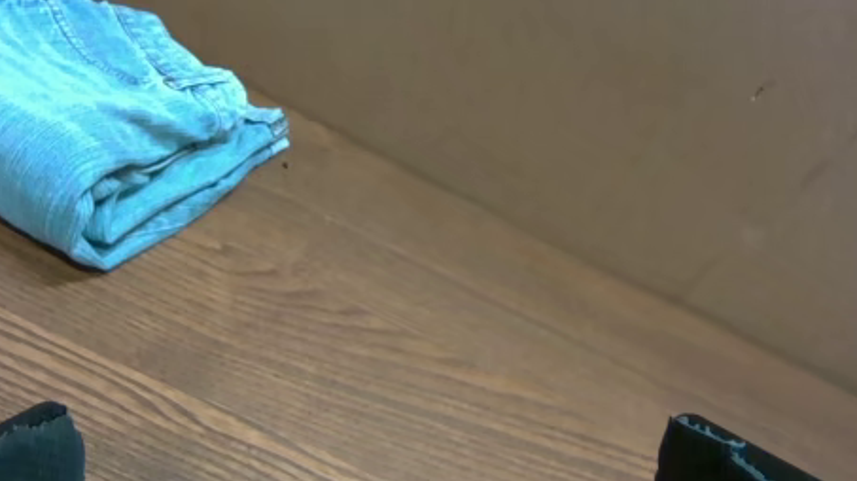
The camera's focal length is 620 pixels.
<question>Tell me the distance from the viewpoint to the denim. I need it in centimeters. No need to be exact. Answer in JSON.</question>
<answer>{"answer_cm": 33}</answer>
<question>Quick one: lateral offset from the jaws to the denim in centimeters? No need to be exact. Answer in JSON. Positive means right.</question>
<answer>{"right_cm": -18}</answer>
